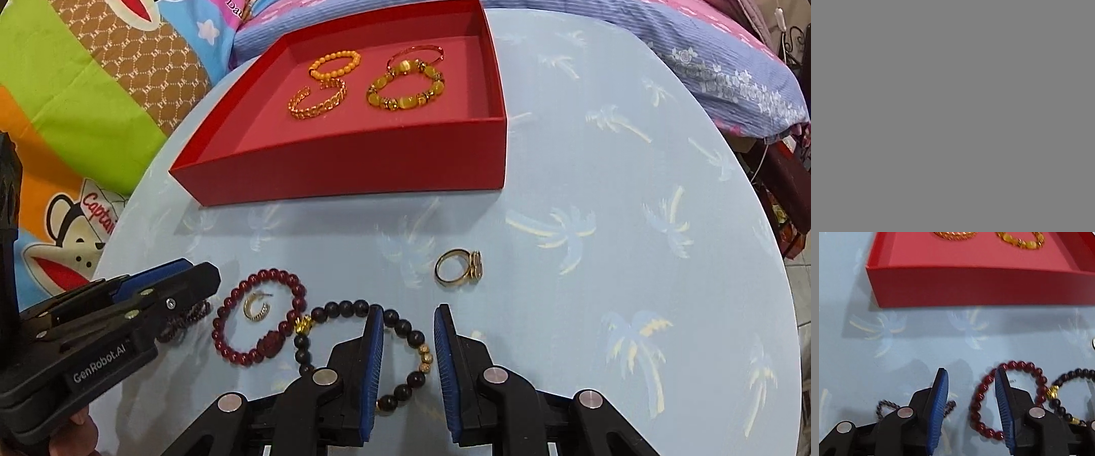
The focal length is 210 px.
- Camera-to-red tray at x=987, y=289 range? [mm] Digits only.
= 159
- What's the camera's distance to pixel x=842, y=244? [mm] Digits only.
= 206
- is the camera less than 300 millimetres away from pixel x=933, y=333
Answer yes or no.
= yes
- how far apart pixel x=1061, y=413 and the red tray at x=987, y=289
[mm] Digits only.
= 117
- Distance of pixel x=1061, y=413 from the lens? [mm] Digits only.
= 145
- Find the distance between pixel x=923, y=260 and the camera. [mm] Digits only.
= 199
